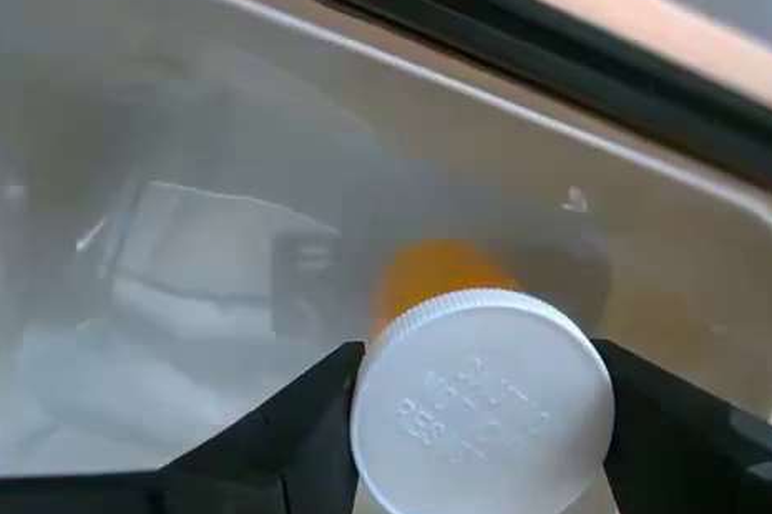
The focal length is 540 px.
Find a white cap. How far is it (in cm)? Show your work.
Location: (482, 410)
Edges: (355, 401), (611, 429)
Span in pixels = √((611 − 355)² + (429 − 401)²) = 258 px
Actual span ≈ 4.3 cm
Distance = focal length × actual span / span in pixels = 540 × 4.3 / 258 = 9.0 cm
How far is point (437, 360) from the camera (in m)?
0.084
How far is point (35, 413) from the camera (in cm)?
17.7
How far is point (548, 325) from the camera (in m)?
0.083
